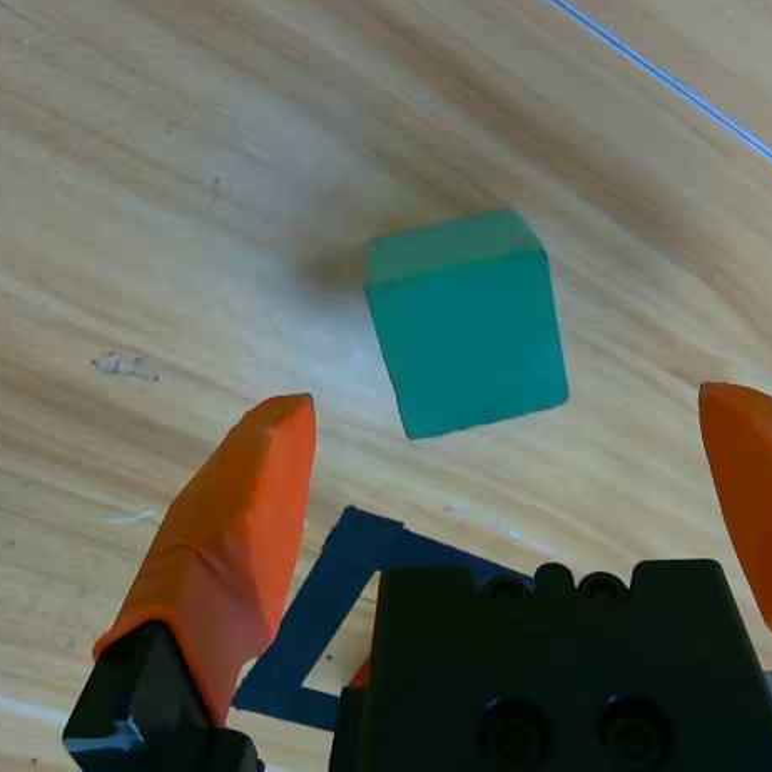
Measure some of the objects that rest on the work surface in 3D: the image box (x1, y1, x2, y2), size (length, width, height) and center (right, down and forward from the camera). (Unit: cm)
1. green cube: [368, 211, 568, 438]; [4.1, 3.9, 4.1]; [1.9, -1.9, 16.5] cm

